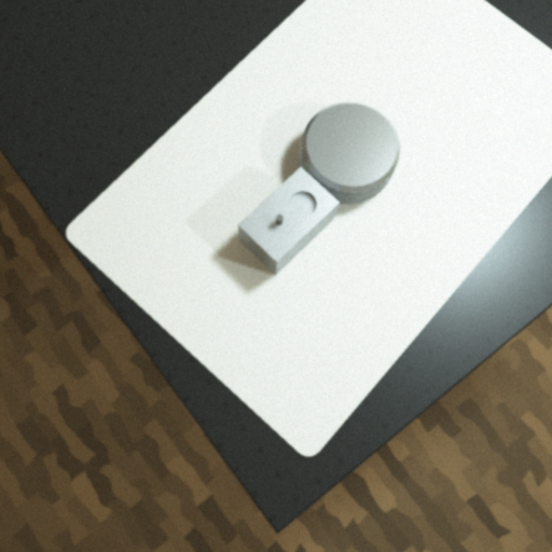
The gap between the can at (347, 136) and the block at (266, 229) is 0.2 in.
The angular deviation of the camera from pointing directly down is 15 deg.
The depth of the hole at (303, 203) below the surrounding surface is 0.2 in.
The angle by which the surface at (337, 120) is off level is 0 deg.
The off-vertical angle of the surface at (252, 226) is 89 deg.
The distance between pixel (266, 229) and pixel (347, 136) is 4.3 in.
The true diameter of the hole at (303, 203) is 0.9 in.
